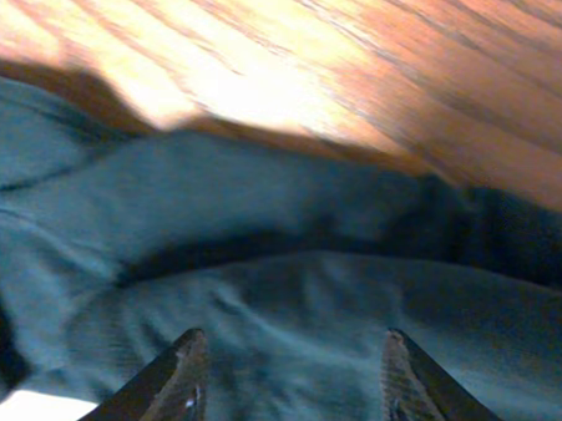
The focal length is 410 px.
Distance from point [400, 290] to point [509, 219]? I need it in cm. About 4 centimeters, straight-line.
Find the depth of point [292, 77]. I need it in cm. About 13 centimeters from the camera.
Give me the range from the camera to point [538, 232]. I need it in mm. Roughly 120 millimeters from the viewpoint.
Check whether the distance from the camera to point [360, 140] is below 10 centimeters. No.
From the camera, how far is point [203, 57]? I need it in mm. About 140 millimeters from the camera.
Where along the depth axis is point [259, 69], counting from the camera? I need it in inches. 5 inches, roughly.
